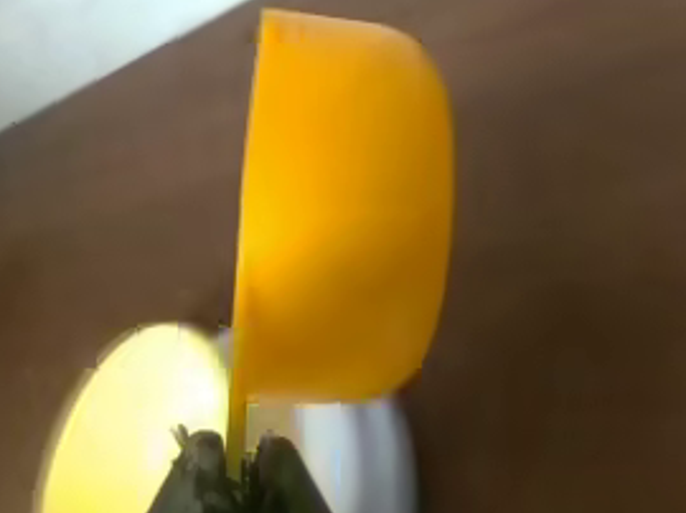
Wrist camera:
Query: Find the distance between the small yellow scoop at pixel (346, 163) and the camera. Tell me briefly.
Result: The range from the camera to the small yellow scoop at pixel (346, 163) is 10.0 centimetres.
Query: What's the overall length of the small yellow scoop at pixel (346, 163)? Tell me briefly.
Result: A ruler laid along the small yellow scoop at pixel (346, 163) would read about 4.9 centimetres.
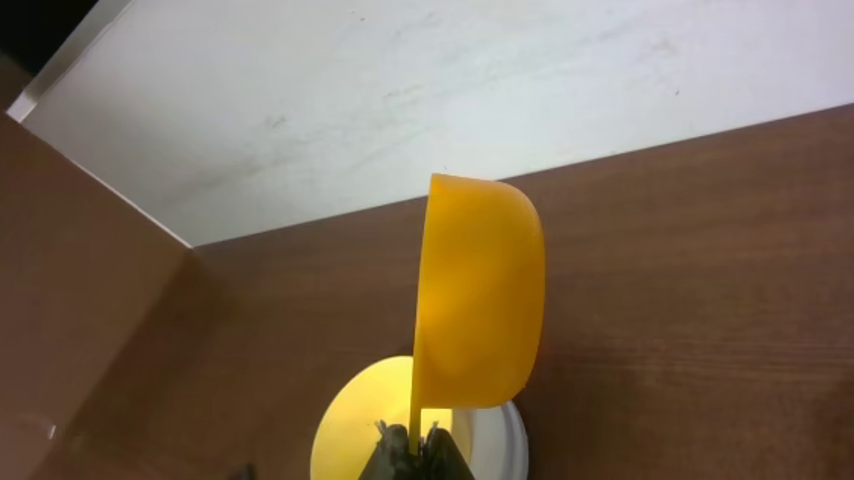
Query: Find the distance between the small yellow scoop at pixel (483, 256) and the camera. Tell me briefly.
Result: The range from the camera to the small yellow scoop at pixel (483, 256) is 10.2 centimetres.
